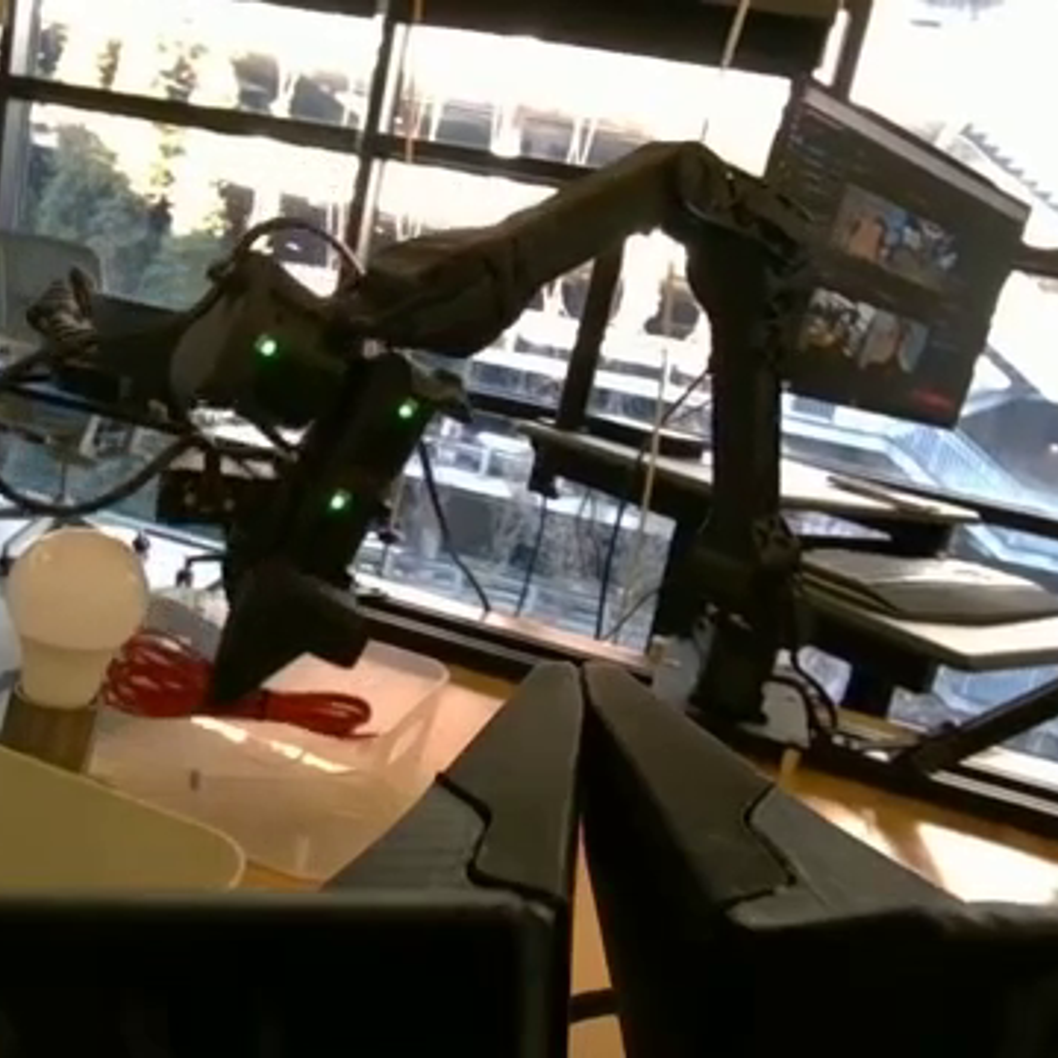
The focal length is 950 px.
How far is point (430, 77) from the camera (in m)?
3.330
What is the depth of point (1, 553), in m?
3.385
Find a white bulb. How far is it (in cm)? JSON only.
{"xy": [77, 574], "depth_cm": 40.7}
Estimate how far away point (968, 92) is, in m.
2.896
